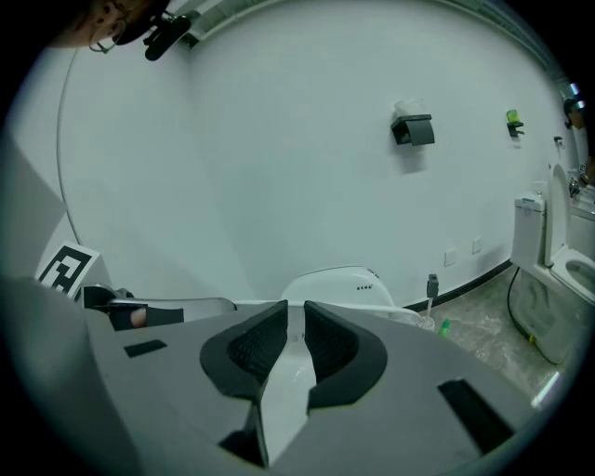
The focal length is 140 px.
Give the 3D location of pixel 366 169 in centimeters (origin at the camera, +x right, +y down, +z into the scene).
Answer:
(31.2, -29.5, 57.6)

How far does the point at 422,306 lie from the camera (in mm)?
645

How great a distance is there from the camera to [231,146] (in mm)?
670

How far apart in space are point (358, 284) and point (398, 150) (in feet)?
2.054

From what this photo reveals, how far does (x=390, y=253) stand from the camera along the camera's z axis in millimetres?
647

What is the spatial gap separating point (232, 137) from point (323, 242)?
76.7 centimetres

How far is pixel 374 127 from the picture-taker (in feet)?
1.687

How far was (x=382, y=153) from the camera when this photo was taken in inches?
21.26

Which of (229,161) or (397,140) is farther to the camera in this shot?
(229,161)

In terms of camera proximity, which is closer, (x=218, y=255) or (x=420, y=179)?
(x=420, y=179)

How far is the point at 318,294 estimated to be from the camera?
1.399 feet

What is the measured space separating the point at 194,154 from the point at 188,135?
0.499ft

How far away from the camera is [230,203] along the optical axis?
0.762 metres

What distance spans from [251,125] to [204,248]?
0.689 meters

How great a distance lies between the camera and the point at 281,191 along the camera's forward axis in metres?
0.685

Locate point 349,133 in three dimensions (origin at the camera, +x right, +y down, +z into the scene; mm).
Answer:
(232, -463, 548)

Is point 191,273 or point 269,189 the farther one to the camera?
point 269,189
